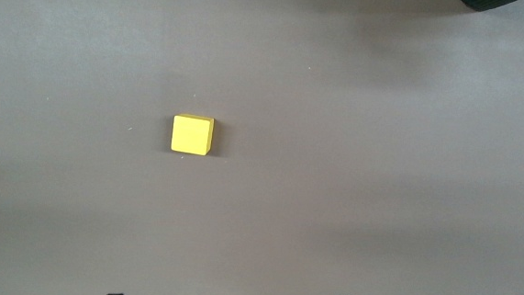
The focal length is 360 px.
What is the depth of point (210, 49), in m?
0.514
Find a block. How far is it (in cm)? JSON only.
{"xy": [192, 134], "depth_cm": 49.4}
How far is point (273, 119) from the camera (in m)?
0.536
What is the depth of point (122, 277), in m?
0.602
